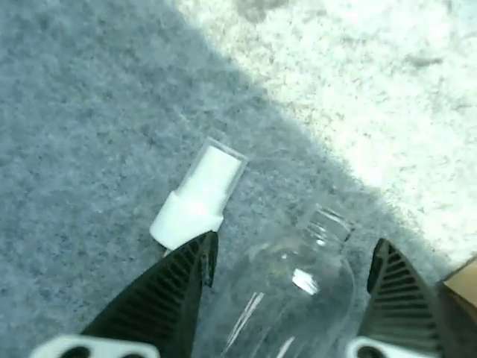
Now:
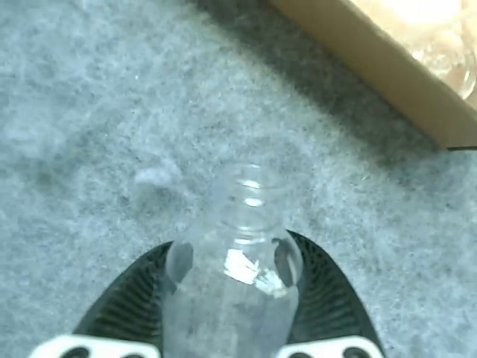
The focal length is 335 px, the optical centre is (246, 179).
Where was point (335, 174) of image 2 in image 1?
out of view
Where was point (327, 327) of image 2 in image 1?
on the gripper
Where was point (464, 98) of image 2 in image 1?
out of view
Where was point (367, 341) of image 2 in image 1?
on the gripper
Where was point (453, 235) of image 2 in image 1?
out of view
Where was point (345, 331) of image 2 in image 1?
on the gripper
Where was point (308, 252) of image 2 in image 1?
on the gripper
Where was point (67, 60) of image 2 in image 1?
out of view
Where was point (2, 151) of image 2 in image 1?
out of view
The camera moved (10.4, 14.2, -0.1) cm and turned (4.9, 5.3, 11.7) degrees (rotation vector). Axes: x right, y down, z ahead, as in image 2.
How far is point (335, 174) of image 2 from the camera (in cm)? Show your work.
In image 1: out of view, so can't triangulate
Depth ~ 14.2 cm
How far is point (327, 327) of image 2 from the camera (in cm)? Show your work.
In image 1: it moves with the camera, so can't triangulate
Depth ~ 8.2 cm
